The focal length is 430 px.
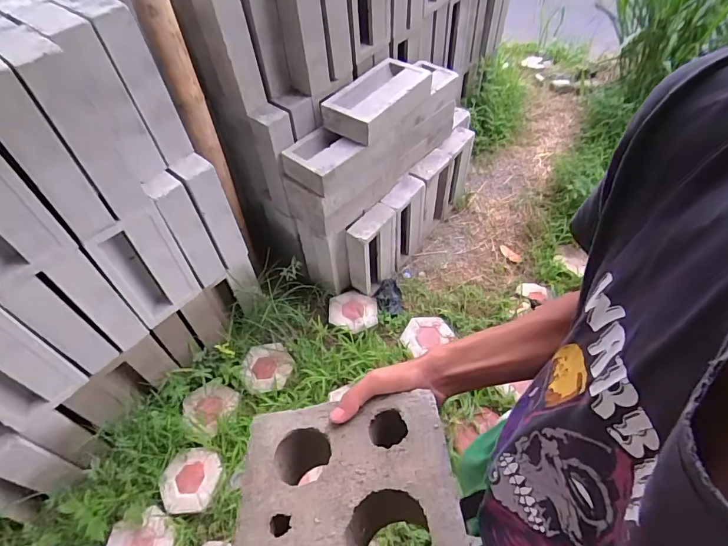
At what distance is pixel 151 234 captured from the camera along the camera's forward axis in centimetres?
120.7

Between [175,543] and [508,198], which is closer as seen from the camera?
[175,543]

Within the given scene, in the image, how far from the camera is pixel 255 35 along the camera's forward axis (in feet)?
4.05

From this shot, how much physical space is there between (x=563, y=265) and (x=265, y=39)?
1.42m

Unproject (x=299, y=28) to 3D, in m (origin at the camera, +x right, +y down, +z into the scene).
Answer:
(-0.196, -0.745, 1.309)

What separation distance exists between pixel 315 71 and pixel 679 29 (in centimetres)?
196.0

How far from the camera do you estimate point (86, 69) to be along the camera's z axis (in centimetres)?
91.0

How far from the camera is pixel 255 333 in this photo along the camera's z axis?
5.452 ft

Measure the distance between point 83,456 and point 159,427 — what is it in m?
0.21

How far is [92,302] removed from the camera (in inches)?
46.31

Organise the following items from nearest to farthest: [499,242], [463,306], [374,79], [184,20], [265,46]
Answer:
1. [184,20]
2. [265,46]
3. [374,79]
4. [463,306]
5. [499,242]

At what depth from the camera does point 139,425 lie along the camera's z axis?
4.510 ft

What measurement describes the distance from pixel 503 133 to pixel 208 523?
2.31 metres

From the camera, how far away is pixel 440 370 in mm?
475

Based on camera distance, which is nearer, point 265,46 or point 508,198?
point 265,46

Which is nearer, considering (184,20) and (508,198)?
(184,20)

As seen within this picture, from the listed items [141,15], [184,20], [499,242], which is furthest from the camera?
[499,242]

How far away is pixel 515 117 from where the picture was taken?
2529 mm

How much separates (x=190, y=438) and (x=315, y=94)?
4.074 ft

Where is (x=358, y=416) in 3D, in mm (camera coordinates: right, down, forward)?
(-6, 150, 449)

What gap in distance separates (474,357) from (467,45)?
2.17 meters

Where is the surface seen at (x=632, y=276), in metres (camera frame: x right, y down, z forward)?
(0.164, 0.002, 0.264)

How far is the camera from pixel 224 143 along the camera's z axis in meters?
1.40
